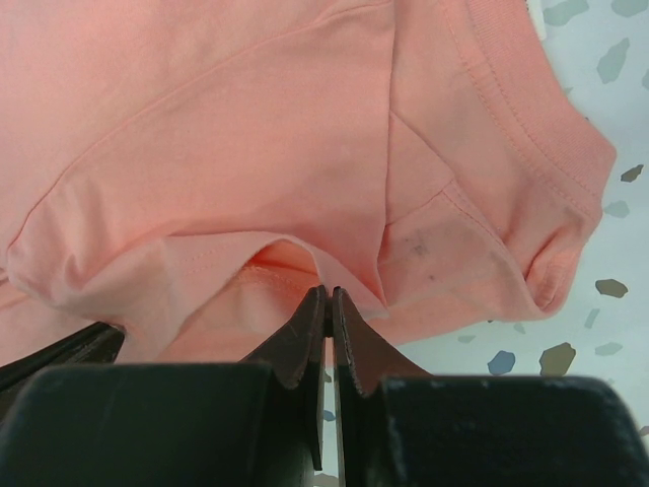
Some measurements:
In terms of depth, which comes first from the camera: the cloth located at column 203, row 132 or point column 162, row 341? The cloth located at column 203, row 132
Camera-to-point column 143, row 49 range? 17.4 cm
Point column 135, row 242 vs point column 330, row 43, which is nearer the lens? Point column 330, row 43
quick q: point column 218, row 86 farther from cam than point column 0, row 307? No
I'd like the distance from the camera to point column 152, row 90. 17.8 cm
